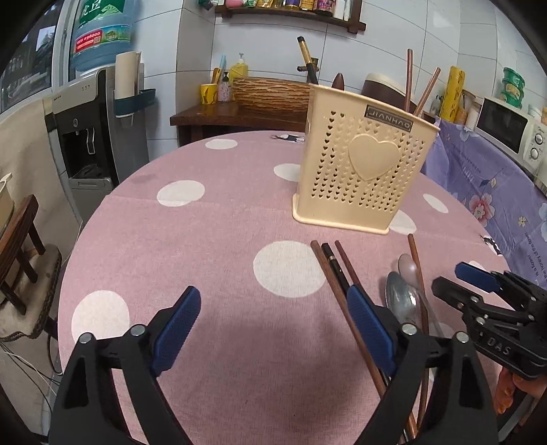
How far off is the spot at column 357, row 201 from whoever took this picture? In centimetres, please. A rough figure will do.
22 cm
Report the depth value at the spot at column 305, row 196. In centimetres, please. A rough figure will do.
23 cm
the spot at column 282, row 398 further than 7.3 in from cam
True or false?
false
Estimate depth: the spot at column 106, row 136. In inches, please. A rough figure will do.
20 in
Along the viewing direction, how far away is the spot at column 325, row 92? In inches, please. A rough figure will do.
6 in
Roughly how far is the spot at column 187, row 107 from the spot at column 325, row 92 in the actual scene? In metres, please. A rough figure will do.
0.86 m
